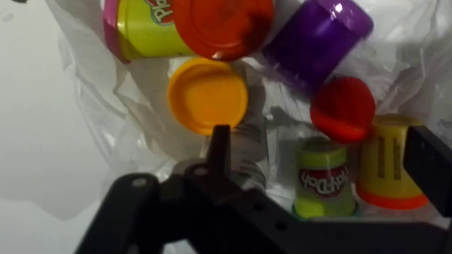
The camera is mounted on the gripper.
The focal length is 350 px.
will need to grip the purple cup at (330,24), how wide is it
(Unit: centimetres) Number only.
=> 4.2
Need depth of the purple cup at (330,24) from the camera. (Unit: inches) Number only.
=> 8.3
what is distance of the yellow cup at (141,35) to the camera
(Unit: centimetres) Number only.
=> 22.3
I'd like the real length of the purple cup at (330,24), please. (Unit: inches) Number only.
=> 2.5
